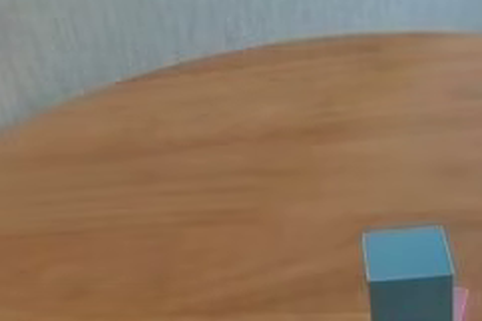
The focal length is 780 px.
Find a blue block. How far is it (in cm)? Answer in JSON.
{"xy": [407, 260], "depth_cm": 28.9}
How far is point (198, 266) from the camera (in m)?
0.414
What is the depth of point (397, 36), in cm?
56.8
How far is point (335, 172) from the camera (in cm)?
45.3
